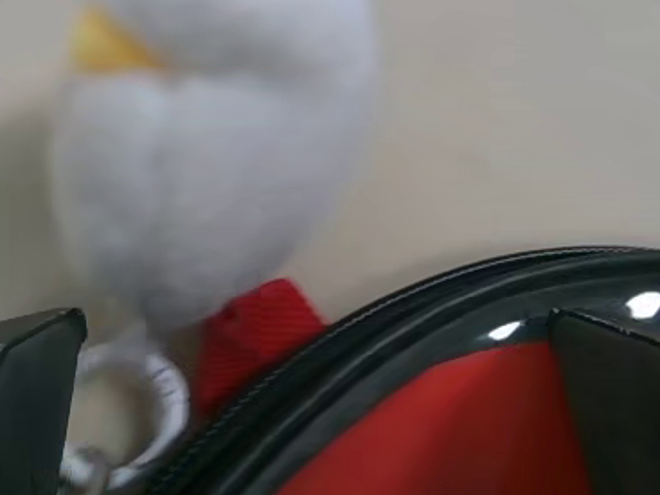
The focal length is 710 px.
what depth is the white plush ball at column 216, row 89 at
Answer in inches. Round it. Return JSON. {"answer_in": 3}
Range to the surface at column 213, row 29? Answer in inches. Round it. Return JSON. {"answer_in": 3}
Does the surface at column 508, row 337 appear closer to the camera than the surface at column 53, row 443 in this picture? Return JSON. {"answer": false}
Who is nearer to the camera, the surface at column 155, row 24 or the surface at column 567, row 373? Return JSON. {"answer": "surface at column 155, row 24"}
